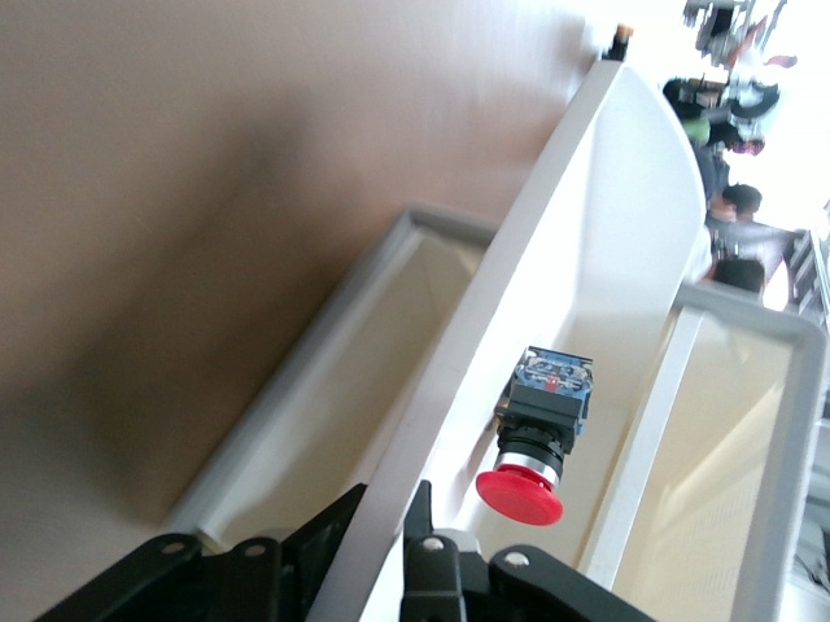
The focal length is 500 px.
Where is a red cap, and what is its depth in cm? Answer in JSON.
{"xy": [514, 489], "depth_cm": 19.8}
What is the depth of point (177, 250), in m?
0.229
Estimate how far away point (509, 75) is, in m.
0.467
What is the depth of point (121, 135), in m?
0.189
